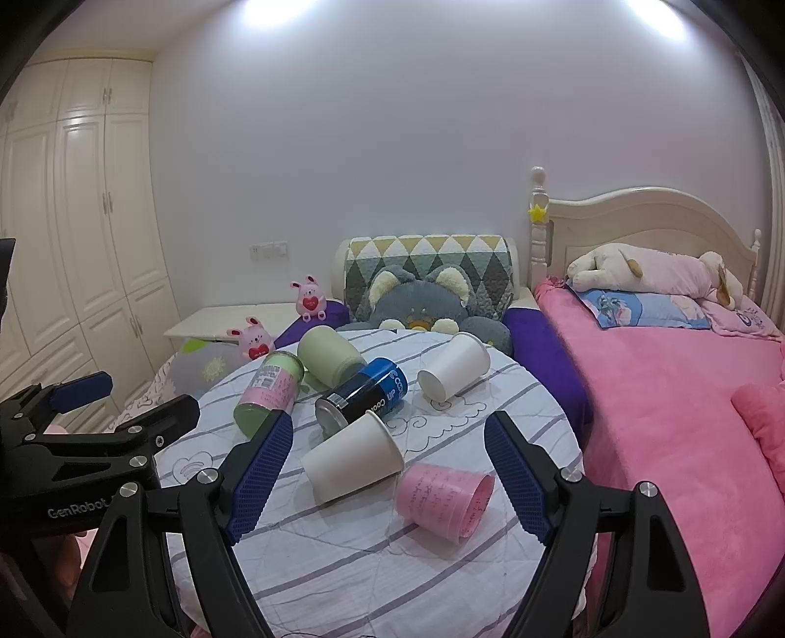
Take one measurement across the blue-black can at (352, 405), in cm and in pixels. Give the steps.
Actual size: about 11.9 cm
Opposite edges: (322, 427), (402, 371)
Size in pixels = sqrt((402 - 322)^2 + (427 - 371)^2) = 98 px
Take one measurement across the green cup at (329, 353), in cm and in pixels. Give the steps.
Actual size: about 7.3 cm
Opposite edges: (309, 372), (346, 339)
Size in pixels = sqrt((346 - 309)^2 + (372 - 339)^2) = 50 px
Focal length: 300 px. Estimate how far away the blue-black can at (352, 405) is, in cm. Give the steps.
Depth = focal length * actual size / size in pixels = 300 * 11.9 / 98 = 36.4 cm
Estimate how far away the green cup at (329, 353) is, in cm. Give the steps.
Depth = focal length * actual size / size in pixels = 300 * 7.3 / 50 = 43.8 cm
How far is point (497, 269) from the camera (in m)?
1.036
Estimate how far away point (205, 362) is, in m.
1.078
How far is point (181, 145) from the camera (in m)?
1.188
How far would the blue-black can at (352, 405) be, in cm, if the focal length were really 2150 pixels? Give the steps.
Depth = focal length * actual size / size in pixels = 2150 * 11.9 / 98 = 261.1 cm
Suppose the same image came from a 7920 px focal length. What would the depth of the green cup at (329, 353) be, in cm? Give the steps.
Depth = focal length * actual size / size in pixels = 7920 * 7.3 / 50 = 1156.3 cm
